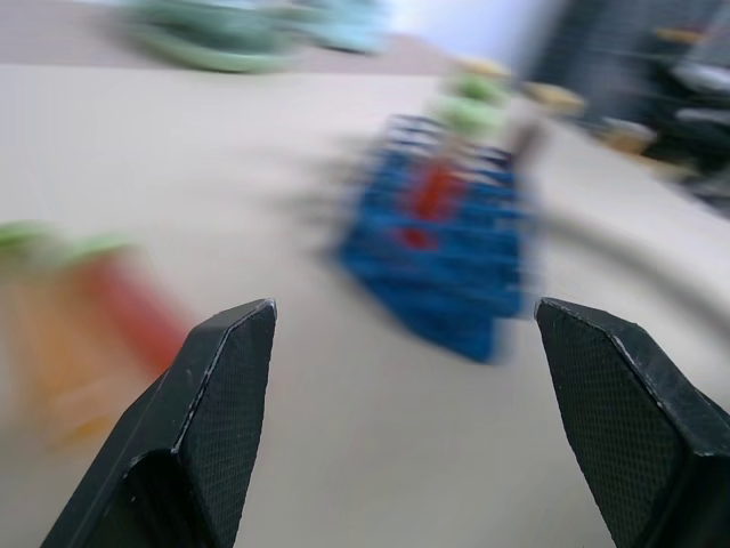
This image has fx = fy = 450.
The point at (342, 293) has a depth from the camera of 28.1 cm.
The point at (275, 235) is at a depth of 30.5 cm.
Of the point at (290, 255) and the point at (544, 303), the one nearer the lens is the point at (544, 303).
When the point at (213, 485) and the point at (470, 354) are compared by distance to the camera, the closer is the point at (213, 485).
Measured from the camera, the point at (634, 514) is 6.6 cm away.
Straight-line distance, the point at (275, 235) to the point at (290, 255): 2.1 cm.
